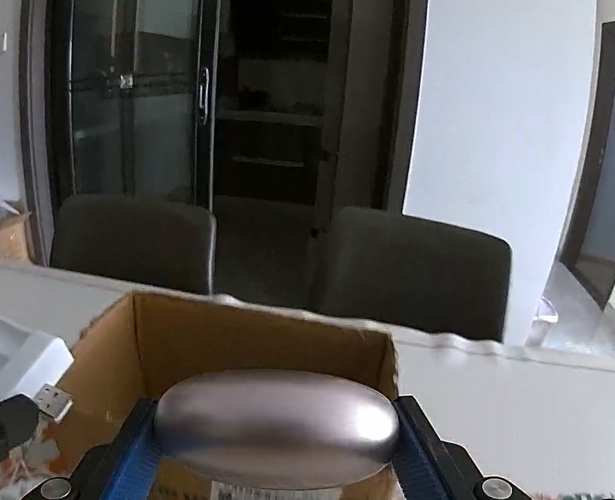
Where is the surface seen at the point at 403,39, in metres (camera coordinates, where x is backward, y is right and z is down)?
(-1.275, 0.325, -0.706)

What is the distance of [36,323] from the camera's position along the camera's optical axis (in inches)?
21.51

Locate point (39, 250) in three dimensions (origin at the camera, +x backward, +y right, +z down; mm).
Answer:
(-1727, -1255, -25)

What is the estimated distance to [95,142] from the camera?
163.6cm

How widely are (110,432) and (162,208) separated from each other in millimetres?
574

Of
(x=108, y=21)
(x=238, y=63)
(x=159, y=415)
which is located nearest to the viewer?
(x=159, y=415)

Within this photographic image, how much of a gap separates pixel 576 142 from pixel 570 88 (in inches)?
7.59

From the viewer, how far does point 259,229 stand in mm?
3021

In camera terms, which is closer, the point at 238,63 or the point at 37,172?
the point at 37,172

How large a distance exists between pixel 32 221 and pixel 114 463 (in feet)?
6.66

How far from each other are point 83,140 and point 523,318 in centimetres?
197.8

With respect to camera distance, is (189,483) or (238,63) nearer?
(189,483)

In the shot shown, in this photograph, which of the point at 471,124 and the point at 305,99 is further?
the point at 305,99

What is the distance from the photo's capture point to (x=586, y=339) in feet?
7.00

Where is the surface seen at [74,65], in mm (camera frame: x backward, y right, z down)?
(-1506, -969, -821)

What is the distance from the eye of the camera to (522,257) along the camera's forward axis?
4.716 feet

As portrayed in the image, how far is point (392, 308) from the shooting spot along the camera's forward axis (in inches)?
31.51

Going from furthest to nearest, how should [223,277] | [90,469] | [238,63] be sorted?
[238,63] → [223,277] → [90,469]

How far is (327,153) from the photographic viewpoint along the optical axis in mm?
1678

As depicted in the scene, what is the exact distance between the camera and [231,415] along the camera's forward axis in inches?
3.61

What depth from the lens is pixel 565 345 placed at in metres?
2.06

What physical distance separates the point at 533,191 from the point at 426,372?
108.6 centimetres

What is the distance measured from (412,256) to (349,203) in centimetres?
90.5
